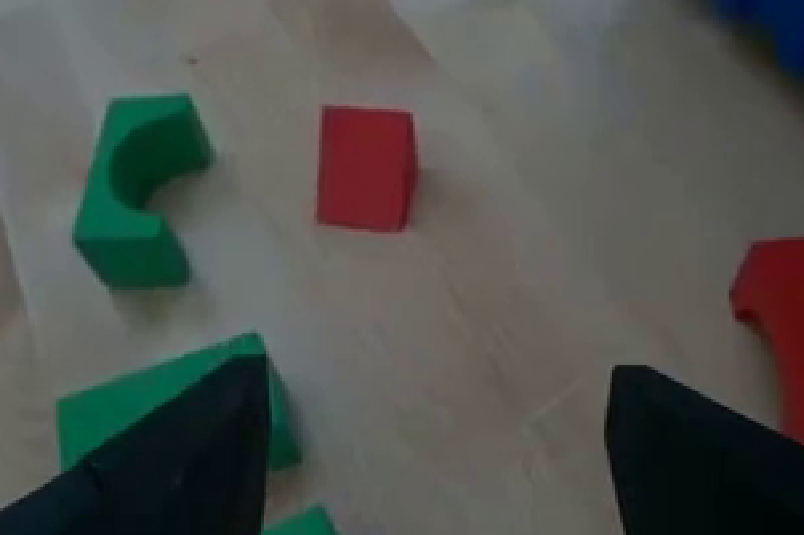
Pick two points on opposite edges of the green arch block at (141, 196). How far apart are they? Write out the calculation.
Actual span: about 6.7 cm
Edge pixels: (123, 288), (162, 97)
Span in the image = sqrt((162 - 123)^2 + (288 - 97)^2) = 195 px
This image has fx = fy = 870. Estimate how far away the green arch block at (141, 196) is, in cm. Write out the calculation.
Depth = focal length * actual span / span in the image = 870 * 6.7 / 195 = 29.9 cm
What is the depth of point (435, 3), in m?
0.351
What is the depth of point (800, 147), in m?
0.288
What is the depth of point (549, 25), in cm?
33.5
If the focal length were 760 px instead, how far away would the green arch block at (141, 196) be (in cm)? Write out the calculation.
Depth = focal length * actual span / span in the image = 760 * 6.7 / 195 = 26.1 cm
